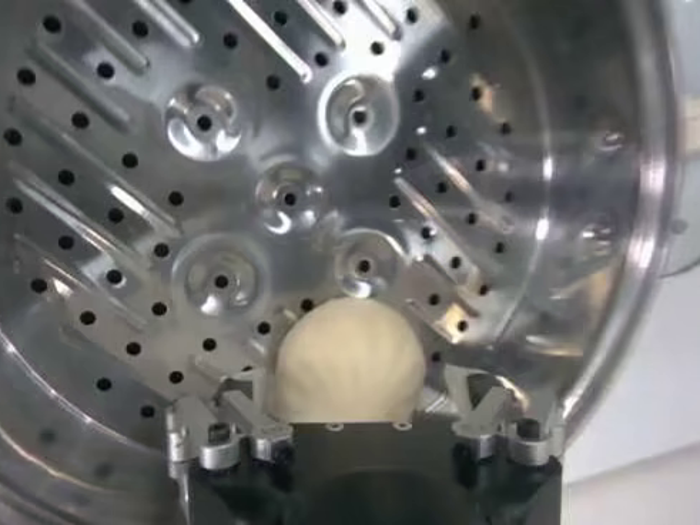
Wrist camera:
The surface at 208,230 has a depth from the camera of 8.5 in.
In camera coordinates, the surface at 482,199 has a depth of 9.8 in.
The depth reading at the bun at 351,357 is 9.2 in.
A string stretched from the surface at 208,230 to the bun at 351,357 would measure 3.6 in.
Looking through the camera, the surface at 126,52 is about 7.6 in away.
